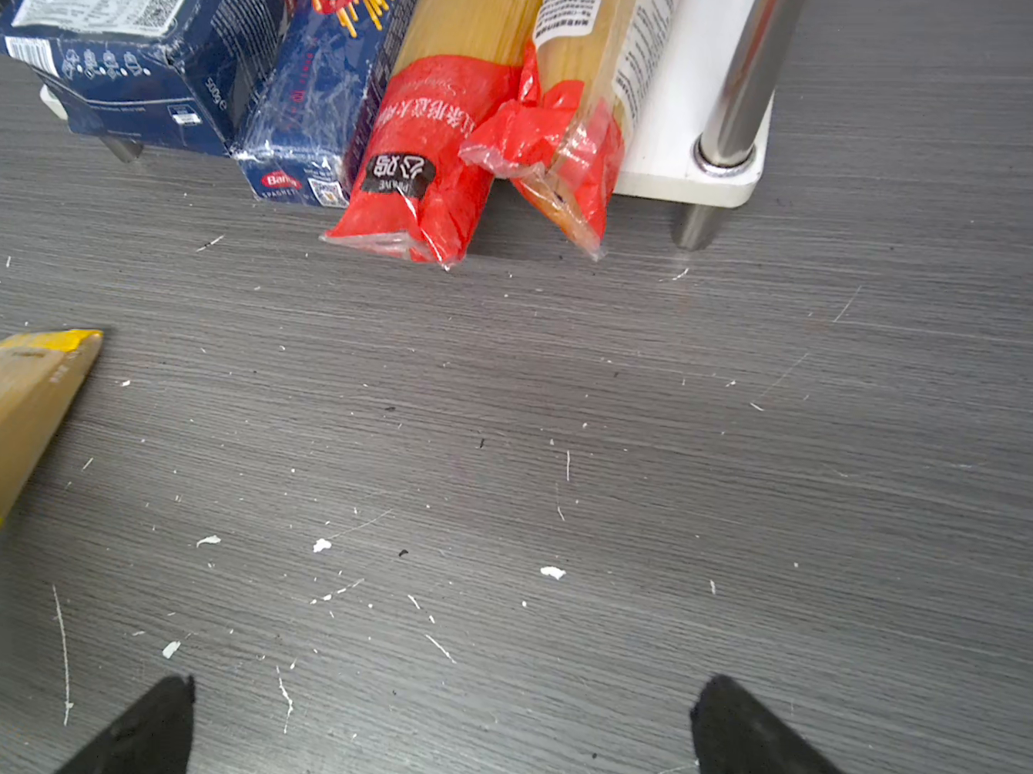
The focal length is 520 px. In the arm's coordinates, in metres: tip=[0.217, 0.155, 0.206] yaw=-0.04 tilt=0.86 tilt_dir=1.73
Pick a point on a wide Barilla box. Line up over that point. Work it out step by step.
Wide Barilla box: pixel (149, 27)
Spot straight below the gripper: (527, 644)
Offset right in the picture: about -0.175 m
Offset up in the picture: about 0.295 m
Picture right, in the arm's axes = (cos(yaw), sin(yaw)) = (cos(-0.04), sin(-0.04)) = (0.999, -0.040)
Picture up, in the arm's axes = (-sin(yaw), cos(yaw)) = (0.040, 0.999)
Move = offset right * picture right + offset up * picture up = -0.175 * (0.999, -0.040) + 0.295 * (0.040, 0.999) = (-0.163, 0.302) m
New position = tip + move = (0.217, 0.155) + (-0.163, 0.302) = (0.054, 0.457) m
Distance to move = sqrt((-0.163)^2 + 0.302^2) = 0.343 m
Already lined up (within 0.02 m)? 0.343 >= 0.02, so no
